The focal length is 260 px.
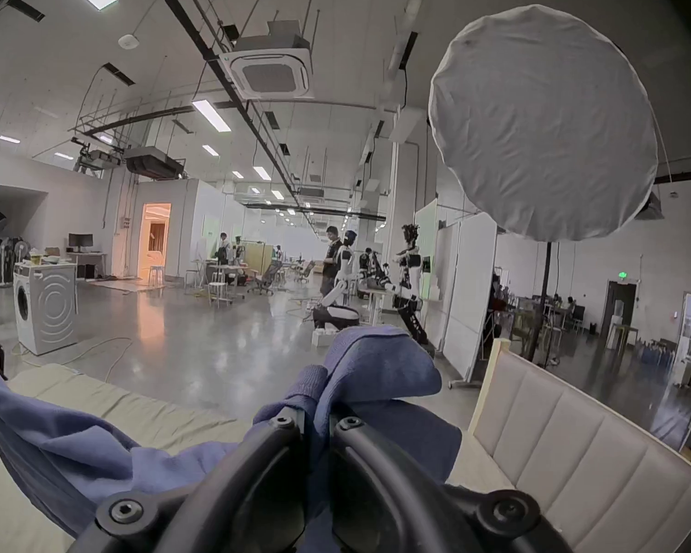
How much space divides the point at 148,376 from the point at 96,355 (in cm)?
76.9

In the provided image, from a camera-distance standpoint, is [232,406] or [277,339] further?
[277,339]

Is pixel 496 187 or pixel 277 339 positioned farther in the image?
pixel 277 339

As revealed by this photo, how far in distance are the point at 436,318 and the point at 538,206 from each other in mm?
3001

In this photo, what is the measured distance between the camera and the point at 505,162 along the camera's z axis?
744mm

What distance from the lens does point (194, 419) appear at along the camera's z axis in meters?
0.713

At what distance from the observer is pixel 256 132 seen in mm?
4754

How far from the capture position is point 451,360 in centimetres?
285.9

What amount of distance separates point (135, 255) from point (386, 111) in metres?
7.560

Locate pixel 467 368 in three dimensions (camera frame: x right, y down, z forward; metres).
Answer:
(1.275, 0.919, 2.414)

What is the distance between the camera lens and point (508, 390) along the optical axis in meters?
0.711

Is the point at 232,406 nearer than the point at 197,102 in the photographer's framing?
Yes

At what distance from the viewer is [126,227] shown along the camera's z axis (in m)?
5.548

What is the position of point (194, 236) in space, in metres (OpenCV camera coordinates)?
(-3.976, -1.113, 6.097)

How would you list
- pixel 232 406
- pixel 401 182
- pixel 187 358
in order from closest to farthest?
1. pixel 232 406
2. pixel 187 358
3. pixel 401 182

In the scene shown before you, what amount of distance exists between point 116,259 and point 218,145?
432.7 centimetres

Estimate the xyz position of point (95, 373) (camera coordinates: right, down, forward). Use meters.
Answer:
(-2.026, 0.768, 1.349)

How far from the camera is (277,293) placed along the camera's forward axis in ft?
21.002

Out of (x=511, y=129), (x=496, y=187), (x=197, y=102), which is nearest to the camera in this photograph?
(x=511, y=129)

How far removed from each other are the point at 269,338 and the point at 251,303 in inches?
84.34

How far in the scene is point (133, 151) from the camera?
459.2cm

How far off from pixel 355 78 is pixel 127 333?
5894mm

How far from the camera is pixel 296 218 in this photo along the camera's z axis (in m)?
7.068
